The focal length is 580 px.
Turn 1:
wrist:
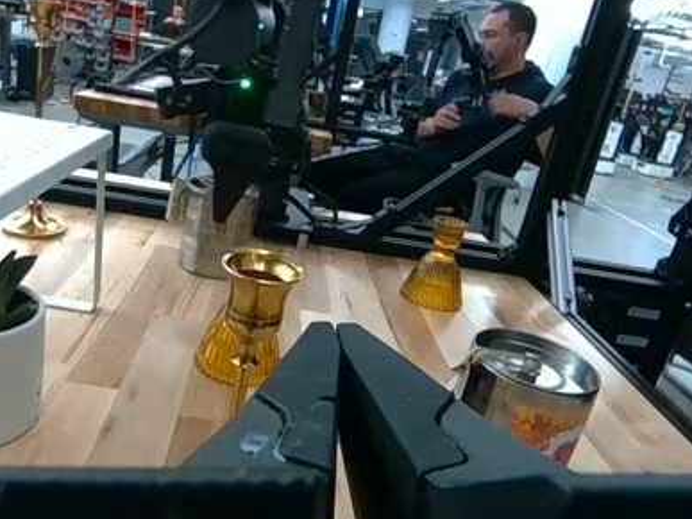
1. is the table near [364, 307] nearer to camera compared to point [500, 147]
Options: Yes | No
Yes
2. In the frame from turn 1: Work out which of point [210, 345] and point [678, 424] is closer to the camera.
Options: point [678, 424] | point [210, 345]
point [210, 345]
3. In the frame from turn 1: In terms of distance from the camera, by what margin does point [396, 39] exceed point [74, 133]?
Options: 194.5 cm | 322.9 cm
322.9 cm
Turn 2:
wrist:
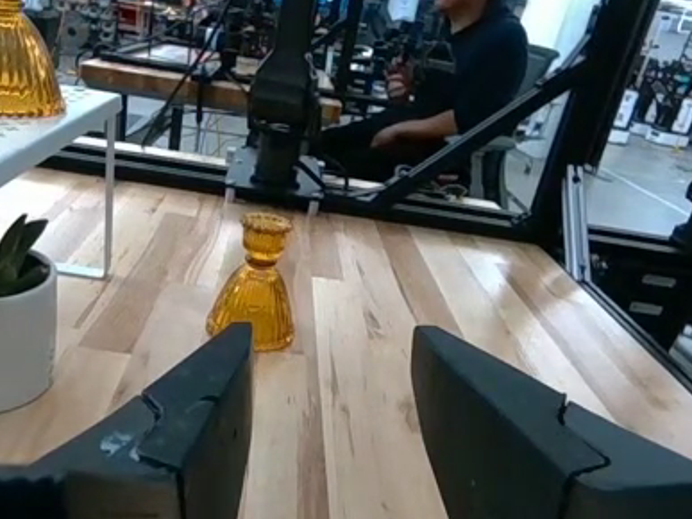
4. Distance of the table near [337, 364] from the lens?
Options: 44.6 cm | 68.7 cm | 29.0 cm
44.6 cm
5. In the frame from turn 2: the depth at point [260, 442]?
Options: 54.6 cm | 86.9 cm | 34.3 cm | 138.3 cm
34.3 cm
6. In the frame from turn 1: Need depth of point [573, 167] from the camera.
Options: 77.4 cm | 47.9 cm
77.4 cm
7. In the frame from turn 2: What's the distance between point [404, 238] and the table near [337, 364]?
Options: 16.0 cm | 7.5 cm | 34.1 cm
34.1 cm
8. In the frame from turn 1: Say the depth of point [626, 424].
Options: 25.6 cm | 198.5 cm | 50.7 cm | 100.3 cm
50.7 cm
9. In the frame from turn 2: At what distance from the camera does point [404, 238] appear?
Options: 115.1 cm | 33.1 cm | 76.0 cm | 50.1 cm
76.0 cm
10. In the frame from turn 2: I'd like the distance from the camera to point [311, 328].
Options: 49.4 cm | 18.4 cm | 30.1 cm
49.4 cm
